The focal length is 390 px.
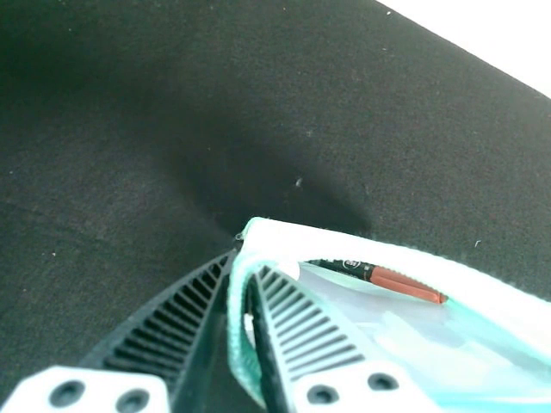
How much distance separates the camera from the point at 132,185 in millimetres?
245

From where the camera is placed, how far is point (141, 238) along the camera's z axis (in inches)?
9.67

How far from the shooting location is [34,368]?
0.766ft

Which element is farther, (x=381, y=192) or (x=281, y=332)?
(x=381, y=192)

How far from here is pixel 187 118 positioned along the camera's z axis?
25.1 centimetres

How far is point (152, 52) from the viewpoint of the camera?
0.811ft

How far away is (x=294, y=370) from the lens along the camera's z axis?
0.084 m

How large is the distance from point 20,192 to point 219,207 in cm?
11.7

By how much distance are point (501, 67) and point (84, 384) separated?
1.088 feet

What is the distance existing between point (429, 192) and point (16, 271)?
27.0 cm

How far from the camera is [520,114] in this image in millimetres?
296

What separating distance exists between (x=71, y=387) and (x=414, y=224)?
0.820 feet

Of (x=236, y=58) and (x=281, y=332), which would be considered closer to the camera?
(x=281, y=332)

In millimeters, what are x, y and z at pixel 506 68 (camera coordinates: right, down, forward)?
(180, -99, 293)

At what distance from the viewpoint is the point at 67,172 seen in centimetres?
23.8

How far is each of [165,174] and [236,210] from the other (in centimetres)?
5.1

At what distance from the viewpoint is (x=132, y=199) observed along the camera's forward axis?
245 millimetres

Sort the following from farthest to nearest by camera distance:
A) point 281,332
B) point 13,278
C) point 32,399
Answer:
point 13,278, point 281,332, point 32,399

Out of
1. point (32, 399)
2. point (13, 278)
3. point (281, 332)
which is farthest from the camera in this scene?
point (13, 278)

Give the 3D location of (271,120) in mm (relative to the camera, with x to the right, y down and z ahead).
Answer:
(4, -54, 261)

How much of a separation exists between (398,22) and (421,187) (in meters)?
0.117

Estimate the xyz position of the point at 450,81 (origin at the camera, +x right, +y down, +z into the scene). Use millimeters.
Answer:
(133, -87, 284)

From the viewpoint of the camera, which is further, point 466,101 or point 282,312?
point 466,101
